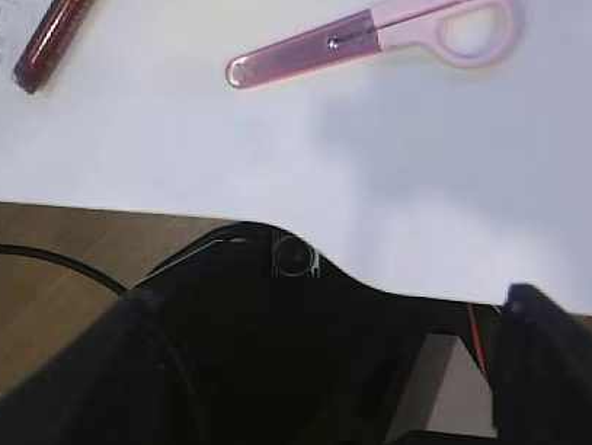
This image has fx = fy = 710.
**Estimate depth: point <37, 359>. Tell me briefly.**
Looks like 129.3cm.

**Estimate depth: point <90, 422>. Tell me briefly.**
Looks like 9.1cm.

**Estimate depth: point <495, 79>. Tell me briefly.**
Looks like 27.9cm.

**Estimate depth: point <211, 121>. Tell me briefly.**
Looks like 31.9cm.

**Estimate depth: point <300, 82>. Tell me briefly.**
Looks like 30.4cm.

